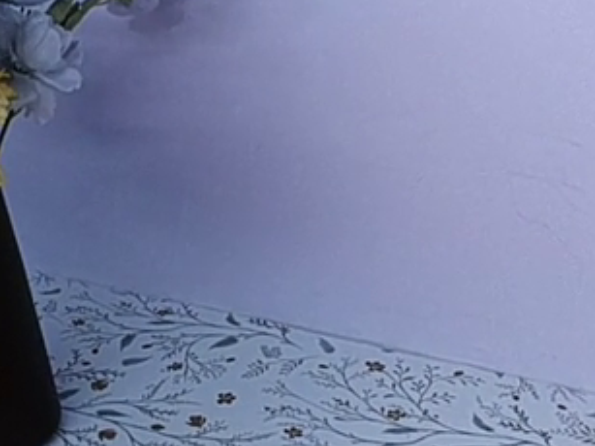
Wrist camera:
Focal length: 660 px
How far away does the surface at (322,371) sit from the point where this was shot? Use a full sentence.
Along the camera's viewing axis, the surface at (322,371) is 0.596 metres out.
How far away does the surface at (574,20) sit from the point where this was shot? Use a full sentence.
Along the camera's viewing axis, the surface at (574,20) is 0.485 metres out.
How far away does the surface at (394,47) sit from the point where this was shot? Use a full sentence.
Along the camera's viewing axis, the surface at (394,47) is 0.550 metres out.
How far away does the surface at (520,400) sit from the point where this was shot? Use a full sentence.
Along the camera's viewing axis, the surface at (520,400) is 0.557 metres out.
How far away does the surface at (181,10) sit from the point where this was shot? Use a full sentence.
Along the camera's viewing axis, the surface at (181,10) is 0.609 metres out.
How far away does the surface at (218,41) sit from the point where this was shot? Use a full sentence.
Along the camera's viewing axis, the surface at (218,41) is 0.606 metres out.
